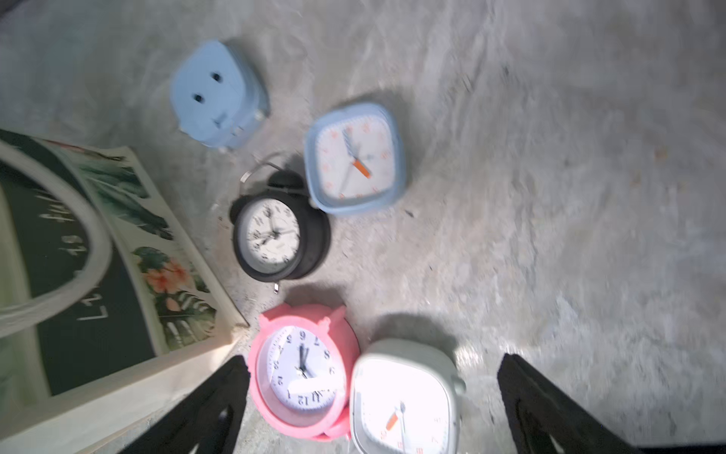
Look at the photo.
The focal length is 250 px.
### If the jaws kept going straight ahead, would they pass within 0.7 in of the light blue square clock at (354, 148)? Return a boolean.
False

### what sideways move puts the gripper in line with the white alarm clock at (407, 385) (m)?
0.029 m to the right, approximately.

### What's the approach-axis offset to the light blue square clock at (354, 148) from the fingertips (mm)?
Around 196 mm forward.

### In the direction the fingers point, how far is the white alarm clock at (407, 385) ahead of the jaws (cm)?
It's 7.0 cm.

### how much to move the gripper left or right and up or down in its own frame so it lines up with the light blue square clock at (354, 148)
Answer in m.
It's 0.018 m to the left and 0.038 m up.

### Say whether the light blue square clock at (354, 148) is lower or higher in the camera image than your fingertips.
In the camera image, the light blue square clock at (354, 148) appears higher than the fingertips.

